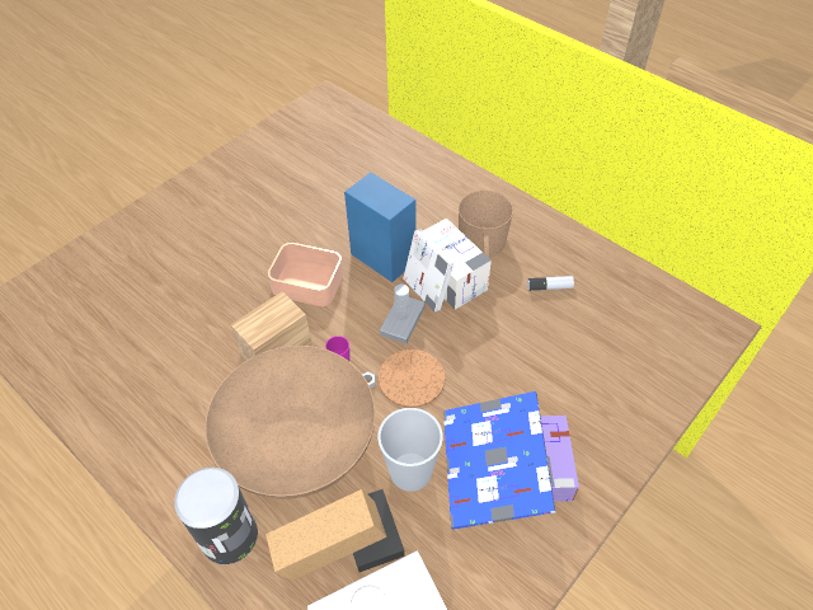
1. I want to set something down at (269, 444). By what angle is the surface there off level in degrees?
0 degrees
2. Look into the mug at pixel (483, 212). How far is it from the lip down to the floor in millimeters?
64 mm
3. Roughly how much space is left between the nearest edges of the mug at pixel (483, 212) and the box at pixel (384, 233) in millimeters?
73 mm
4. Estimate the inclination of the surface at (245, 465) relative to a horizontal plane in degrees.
35 degrees
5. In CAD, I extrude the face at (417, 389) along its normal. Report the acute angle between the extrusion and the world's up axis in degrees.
0 degrees
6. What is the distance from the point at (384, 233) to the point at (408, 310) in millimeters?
113 mm
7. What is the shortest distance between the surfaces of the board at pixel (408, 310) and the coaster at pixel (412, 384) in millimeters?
12 mm
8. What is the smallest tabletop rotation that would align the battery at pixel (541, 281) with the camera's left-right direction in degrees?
4 degrees
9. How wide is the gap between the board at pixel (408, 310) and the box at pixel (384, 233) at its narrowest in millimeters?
32 mm
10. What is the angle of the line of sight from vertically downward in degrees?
38 degrees
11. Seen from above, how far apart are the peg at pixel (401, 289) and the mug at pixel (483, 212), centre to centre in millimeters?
197 mm
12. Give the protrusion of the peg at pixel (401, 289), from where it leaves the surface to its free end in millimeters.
55 mm
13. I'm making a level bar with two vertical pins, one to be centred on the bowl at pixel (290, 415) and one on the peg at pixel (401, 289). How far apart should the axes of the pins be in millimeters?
231 mm
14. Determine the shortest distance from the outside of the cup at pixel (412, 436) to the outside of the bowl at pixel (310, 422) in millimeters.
16 mm
